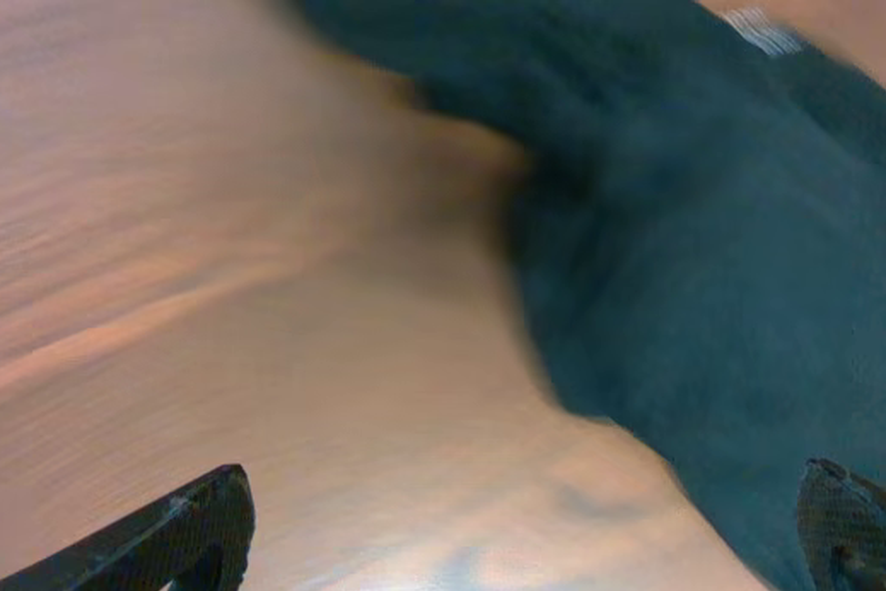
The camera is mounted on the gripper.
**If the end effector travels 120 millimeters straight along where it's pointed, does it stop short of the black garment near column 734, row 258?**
Yes

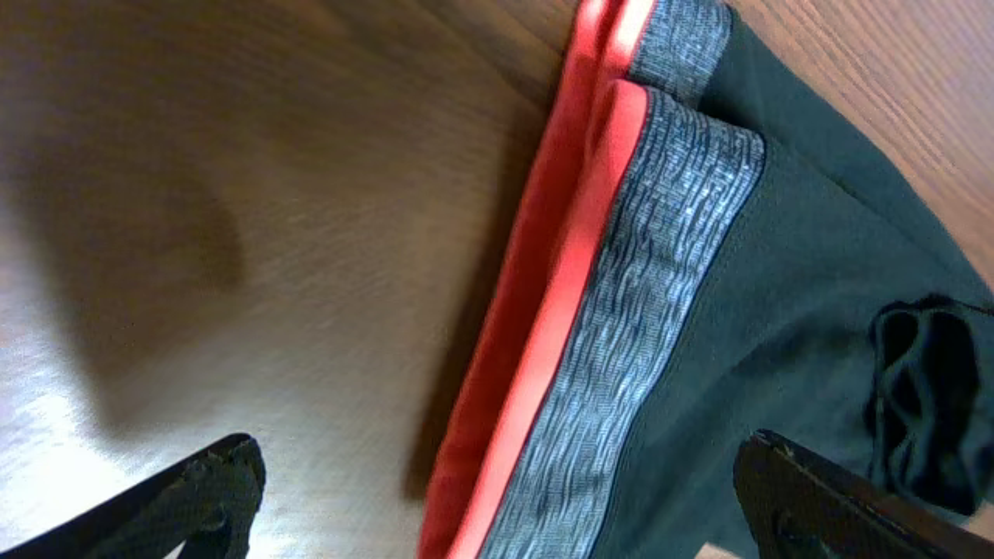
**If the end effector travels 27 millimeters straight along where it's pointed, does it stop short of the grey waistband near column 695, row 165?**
Yes

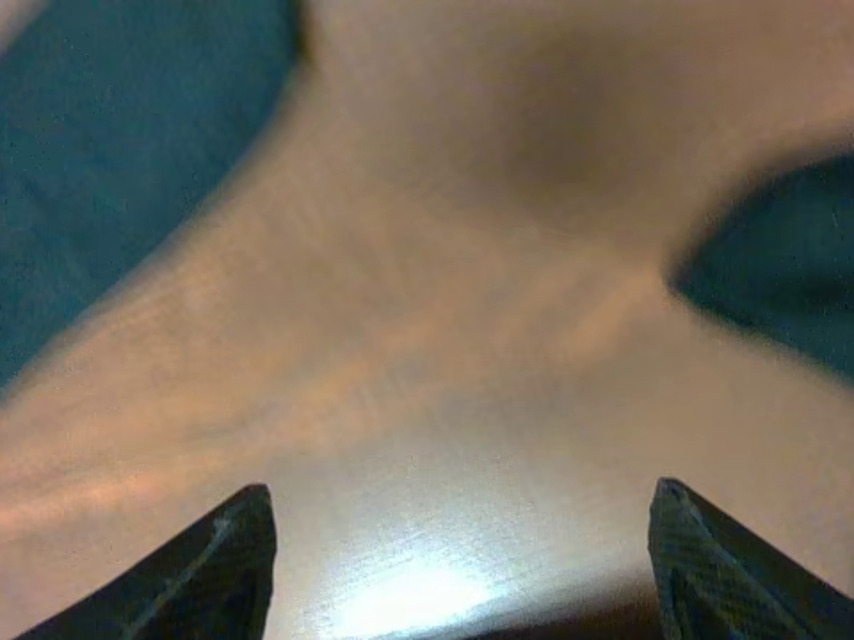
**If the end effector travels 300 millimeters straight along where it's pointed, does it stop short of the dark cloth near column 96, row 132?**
No

